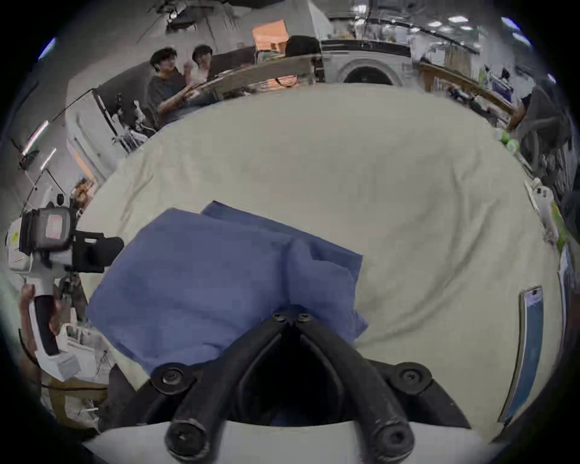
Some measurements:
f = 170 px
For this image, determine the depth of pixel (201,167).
roughly 26.6 centimetres
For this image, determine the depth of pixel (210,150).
roughly 30.3 centimetres
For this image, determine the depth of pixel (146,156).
roughly 47.9 centimetres
